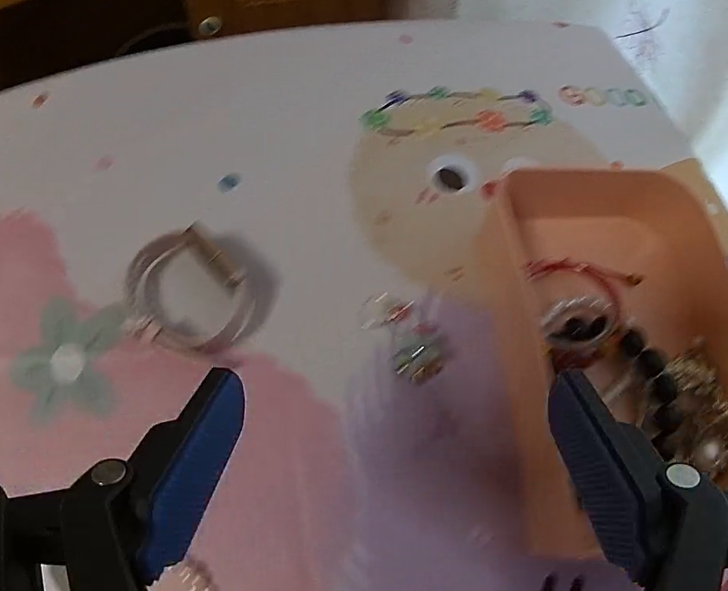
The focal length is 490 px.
the spot at pixel [193, 376] depth estimate: 8.6 inches
the spot at pixel [587, 174] distance from lens: 8.9 inches
the spot at pixel [666, 263] distance to camera: 9.8 inches
measured distance the spot at pixel [498, 237] to the spot at pixel [435, 380]: 2.9 inches
